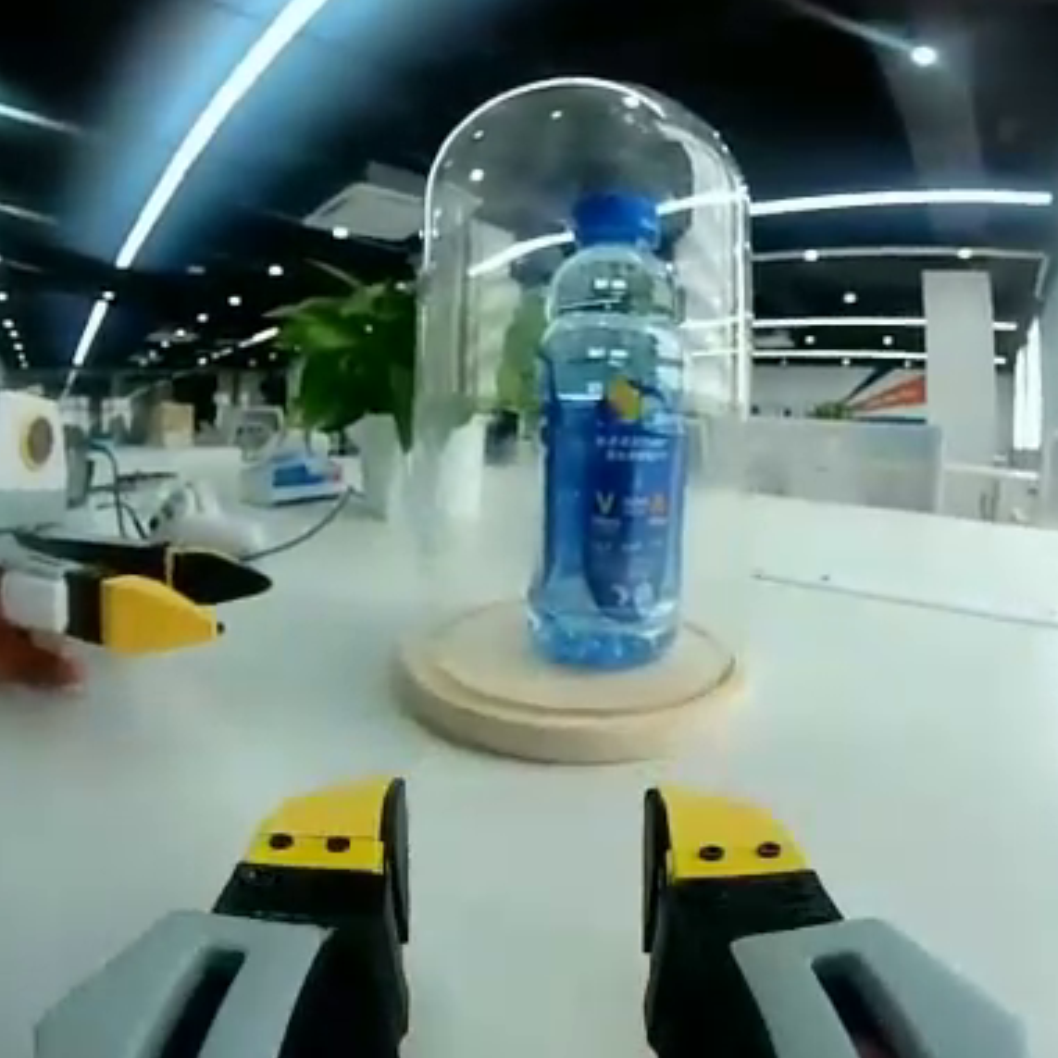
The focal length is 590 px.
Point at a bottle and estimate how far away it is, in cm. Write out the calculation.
Location: (606, 581)
Edges: (543, 428), (684, 433)
Span in the image = sqrt((684 - 543)^2 + (433 - 428)^2) = 141 px
Real span: about 5.9 cm
Depth = focal length * real span / span in the image = 590 * 5.9 / 141 = 24.7 cm
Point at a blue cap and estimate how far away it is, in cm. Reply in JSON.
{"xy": [606, 220], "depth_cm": 23.3}
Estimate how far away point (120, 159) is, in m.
2.648
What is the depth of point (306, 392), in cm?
60.8
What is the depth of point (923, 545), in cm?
57.8
